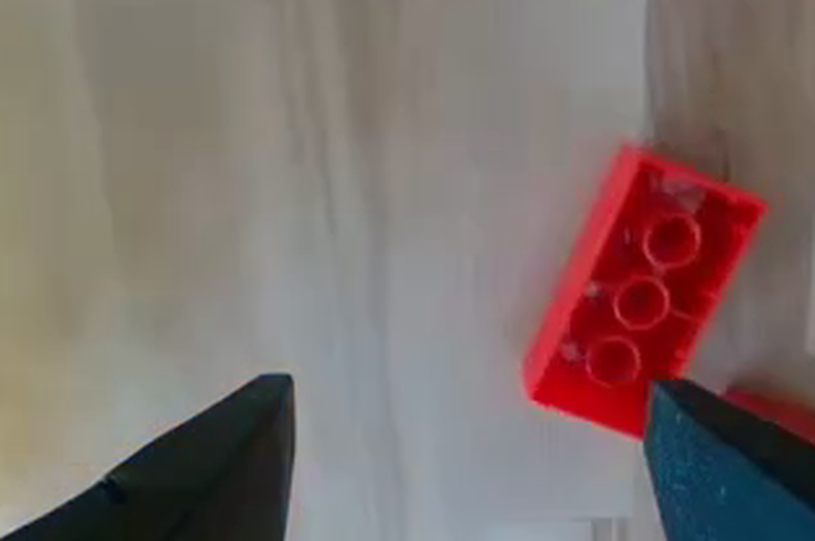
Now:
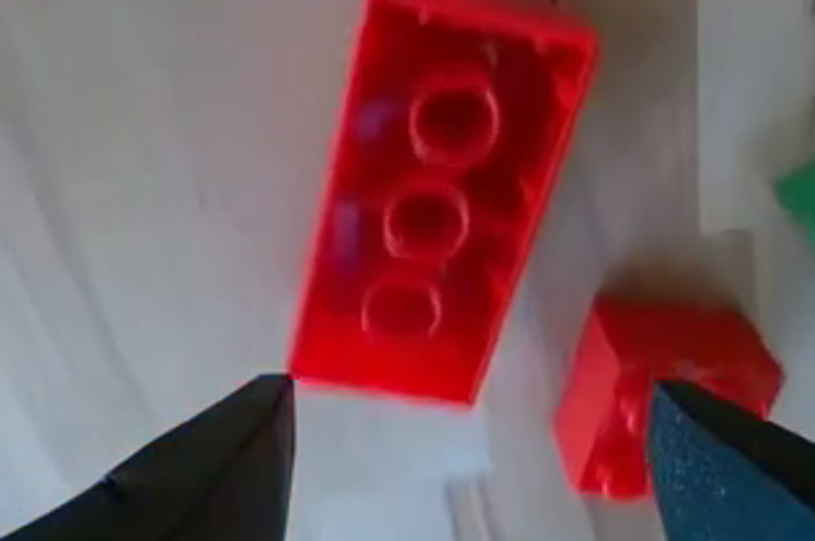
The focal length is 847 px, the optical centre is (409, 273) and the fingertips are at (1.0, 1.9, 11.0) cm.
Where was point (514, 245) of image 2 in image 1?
[693, 328]
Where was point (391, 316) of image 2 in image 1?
[604, 365]
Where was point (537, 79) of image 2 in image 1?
[722, 224]
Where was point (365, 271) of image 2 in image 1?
[595, 330]
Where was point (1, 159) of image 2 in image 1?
[356, 223]
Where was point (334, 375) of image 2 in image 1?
[560, 402]
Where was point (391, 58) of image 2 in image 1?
[640, 195]
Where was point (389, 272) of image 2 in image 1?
[610, 333]
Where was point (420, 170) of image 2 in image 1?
[645, 268]
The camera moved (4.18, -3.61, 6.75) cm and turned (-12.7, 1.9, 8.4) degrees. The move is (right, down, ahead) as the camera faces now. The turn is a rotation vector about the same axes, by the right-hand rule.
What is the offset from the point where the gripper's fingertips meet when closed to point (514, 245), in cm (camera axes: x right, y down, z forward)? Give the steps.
Same point in image 1: (693, 328)
Lens distortion: small
Without the rotation = (693, 328) rotated by (12.7, -1.9, -8.4) degrees = (657, 100)
Parallax in y = 100 - 245 = -145 px
Pixels from centre = 100 - 273 = -173 px
Depth = (focal length * move down - pixels from centre * move ahead) / parallax = (847 * (-3.61) - (-173) * 6.75) / (-145) = (-3057.67 - (-1167.75)) / (-145) = -1889.92 / (-145) = 13.0 cm
Right of the camera = (x - centre x) * depth / focal length = (514 - 409) * 13.0 / 847 = 1.6 cm
Down from the camera = (y - centre y) * depth / focal length = (245 - 273) * 13.0 / 847 = -0.4 cm
Offset = (right, down, depth) - fingertips = (1.6, -0.4, 13.0) - (1.0, 1.9, 11.0) = (0.6, -2.3, 2.0) cm
Would closing now pinch that exact spot? no
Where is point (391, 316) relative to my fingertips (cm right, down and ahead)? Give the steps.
Same point in image 1: (604, 365)
Lens distortion: small
Without the rotation = (604, 365) rotated by (12.7, -1.9, -8.4) degrees = (573, 150)
Parallax in x = 573 - 391 = 182 px
Pixels from centre = 573 - 409 = 164 px
Depth = (focal length * move right - pixels from centre * move ahead) / parallax = (847 * 4.18 - 164 * 6.75) / 182 = (3540.46 - 1107) / 182 = 2433.46 / 182 = 13.4 cm
Right of the camera = (x - centre x) * depth / focal length = (391 - 409) * 13.4 / 847 = -0.3 cm
Down from the camera = (y - centre y) * depth / focal length = (316 - 273) * 13.4 / 847 = 0.7 cm
Offset = (right, down, depth) - fingertips = (-0.3, 0.7, 13.4) - (1.0, 1.9, 11.0) = (-1.3, -1.2, 2.4) cm
Would closing now pinch that exact spot? no
